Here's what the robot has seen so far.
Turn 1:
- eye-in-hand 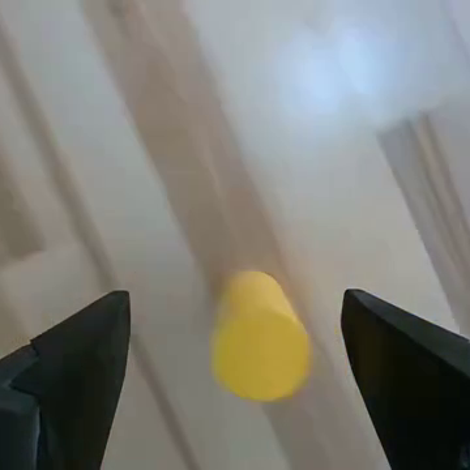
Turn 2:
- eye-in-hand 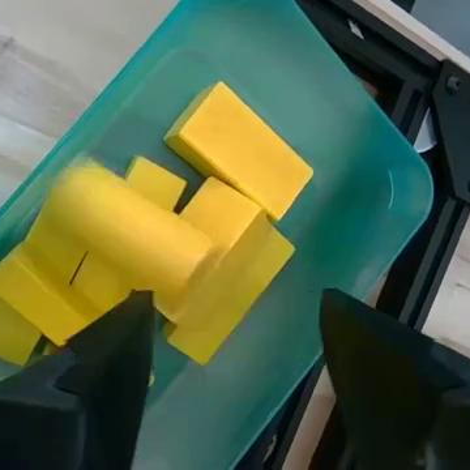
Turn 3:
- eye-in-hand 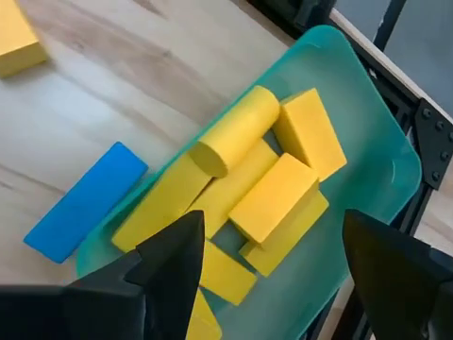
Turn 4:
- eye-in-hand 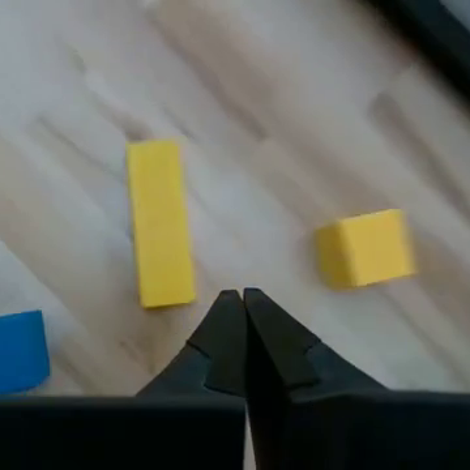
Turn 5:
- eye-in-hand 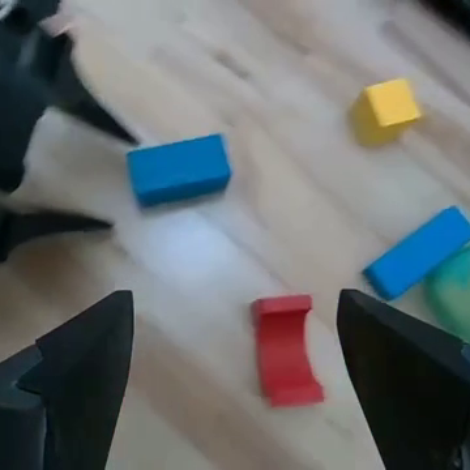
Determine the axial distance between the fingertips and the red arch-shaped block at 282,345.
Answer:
The red arch-shaped block at 282,345 lies ahead of the gripper tips, along the gripper axis, by 120mm.
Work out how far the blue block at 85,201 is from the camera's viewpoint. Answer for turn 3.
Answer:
The photo places the blue block at 85,201 at a depth of 176mm.
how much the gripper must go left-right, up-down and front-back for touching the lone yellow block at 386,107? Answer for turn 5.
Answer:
I can touch the lone yellow block at 386,107 with my fingertips by moving 115mm to the right, 38mm up and 191mm forward.
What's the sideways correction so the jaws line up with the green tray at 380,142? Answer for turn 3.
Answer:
Taken left-right from the claw, the green tray at 380,142 is located 88mm to the right.
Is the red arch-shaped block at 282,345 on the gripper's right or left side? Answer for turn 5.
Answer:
To center on the red arch-shaped block at 282,345, the arm must translate right.
